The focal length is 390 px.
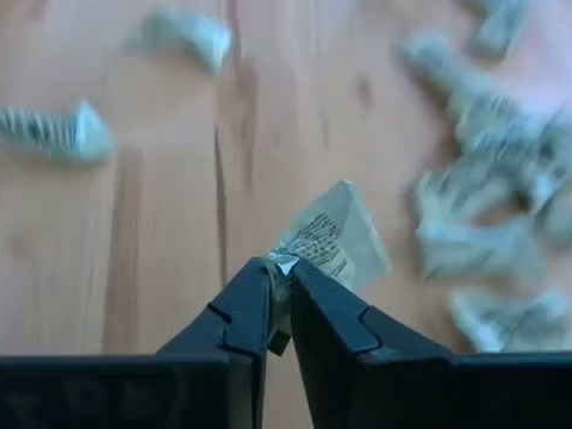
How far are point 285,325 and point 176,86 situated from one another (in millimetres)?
141

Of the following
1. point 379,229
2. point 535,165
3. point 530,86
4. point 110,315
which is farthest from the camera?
point 530,86

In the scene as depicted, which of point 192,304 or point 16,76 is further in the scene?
point 16,76

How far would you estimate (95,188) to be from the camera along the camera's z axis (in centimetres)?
15.7

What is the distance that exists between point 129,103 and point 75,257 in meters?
0.080

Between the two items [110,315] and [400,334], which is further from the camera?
[110,315]

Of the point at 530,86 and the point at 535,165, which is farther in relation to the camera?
the point at 530,86

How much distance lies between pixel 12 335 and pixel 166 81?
13.1 centimetres

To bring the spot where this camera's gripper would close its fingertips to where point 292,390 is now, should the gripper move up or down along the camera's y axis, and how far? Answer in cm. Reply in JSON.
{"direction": "down", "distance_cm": 4.6}

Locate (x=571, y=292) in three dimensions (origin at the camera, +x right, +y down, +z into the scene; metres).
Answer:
(0.131, 0.036, 0.191)

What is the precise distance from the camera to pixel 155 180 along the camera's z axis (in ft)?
0.542

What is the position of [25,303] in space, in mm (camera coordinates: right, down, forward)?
(-94, 32, 131)

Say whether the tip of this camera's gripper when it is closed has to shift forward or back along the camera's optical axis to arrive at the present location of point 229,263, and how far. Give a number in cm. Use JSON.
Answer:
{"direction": "forward", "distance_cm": 4.7}

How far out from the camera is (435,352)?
6.4cm

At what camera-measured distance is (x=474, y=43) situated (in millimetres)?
259

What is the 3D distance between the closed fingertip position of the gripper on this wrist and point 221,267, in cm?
5.2

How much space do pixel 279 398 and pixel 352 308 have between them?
3.11 inches

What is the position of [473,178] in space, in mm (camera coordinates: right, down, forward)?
(93, -18, 202)

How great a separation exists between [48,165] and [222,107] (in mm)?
84

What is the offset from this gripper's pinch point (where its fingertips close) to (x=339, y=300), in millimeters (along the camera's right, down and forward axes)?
(11, 0, -30)

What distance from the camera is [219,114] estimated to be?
0.189 meters

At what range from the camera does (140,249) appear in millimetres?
150

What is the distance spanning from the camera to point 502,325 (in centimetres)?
16.6

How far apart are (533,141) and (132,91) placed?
213 mm

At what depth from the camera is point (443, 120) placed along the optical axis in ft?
0.733

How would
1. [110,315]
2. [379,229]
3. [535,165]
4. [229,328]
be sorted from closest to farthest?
[229,328]
[110,315]
[379,229]
[535,165]

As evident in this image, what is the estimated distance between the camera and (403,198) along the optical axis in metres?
0.193
